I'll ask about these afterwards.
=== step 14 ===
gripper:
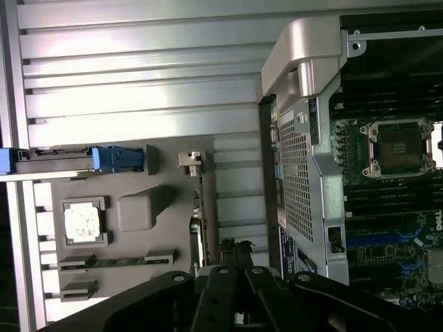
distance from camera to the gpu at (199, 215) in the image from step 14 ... 289 millimetres
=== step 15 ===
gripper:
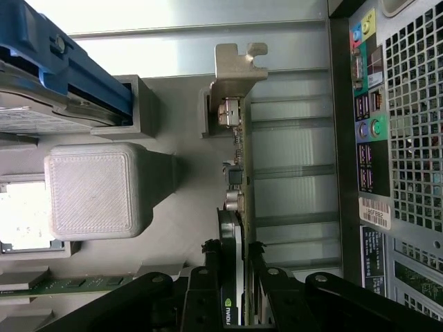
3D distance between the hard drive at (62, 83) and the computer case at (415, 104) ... 170 millimetres
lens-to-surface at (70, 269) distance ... 218 millimetres
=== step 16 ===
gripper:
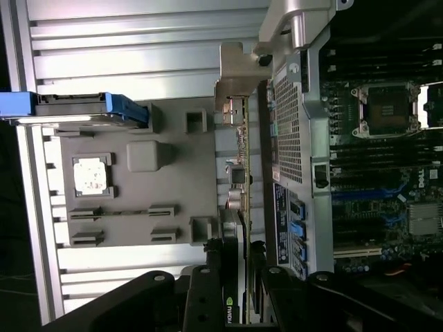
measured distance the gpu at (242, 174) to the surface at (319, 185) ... 111 millimetres
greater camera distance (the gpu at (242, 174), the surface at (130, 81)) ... The surface at (130, 81)
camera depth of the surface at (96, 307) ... 81 millimetres
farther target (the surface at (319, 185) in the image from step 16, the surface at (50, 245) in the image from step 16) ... The surface at (50, 245) in the image from step 16
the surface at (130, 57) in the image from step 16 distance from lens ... 383 millimetres
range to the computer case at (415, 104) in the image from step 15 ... 146 millimetres
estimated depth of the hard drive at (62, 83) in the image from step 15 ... 98 millimetres
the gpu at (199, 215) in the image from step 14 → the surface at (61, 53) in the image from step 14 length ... 292 millimetres
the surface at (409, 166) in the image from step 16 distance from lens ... 384 millimetres
